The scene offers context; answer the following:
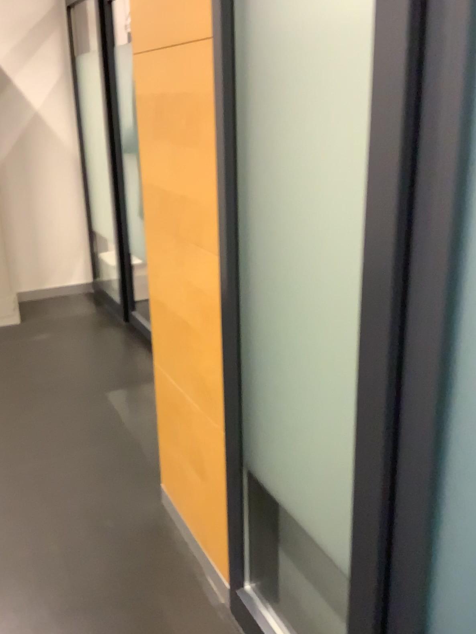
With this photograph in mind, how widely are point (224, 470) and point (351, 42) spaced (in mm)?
1112

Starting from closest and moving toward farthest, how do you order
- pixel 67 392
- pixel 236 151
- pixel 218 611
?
pixel 236 151
pixel 218 611
pixel 67 392

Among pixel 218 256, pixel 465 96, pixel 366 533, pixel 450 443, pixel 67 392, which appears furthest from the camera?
pixel 67 392

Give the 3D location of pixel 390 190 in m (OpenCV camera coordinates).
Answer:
(0.23, -0.19, 0.98)

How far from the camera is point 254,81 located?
1.38 metres

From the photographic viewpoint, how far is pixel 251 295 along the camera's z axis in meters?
1.52

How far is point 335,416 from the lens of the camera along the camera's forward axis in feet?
4.11

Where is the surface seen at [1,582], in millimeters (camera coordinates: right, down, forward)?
(-748, 839, 2038)

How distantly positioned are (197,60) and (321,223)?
1.98ft

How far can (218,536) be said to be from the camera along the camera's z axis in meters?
1.98

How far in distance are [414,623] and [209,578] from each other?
102cm

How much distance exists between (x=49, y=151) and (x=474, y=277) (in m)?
4.30

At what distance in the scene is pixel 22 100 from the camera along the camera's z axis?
449 centimetres

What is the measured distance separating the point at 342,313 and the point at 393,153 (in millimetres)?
330

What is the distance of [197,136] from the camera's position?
1614 millimetres

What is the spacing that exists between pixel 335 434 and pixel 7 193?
4000 mm

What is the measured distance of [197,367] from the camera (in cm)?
188

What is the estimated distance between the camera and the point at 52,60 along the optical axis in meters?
4.51

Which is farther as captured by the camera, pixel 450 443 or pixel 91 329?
pixel 91 329

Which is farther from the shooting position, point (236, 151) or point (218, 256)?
point (218, 256)

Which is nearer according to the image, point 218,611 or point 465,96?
point 465,96

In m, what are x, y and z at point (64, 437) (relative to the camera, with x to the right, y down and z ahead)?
(-0.78, 0.54, 2.90)

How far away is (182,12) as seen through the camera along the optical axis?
1.57m
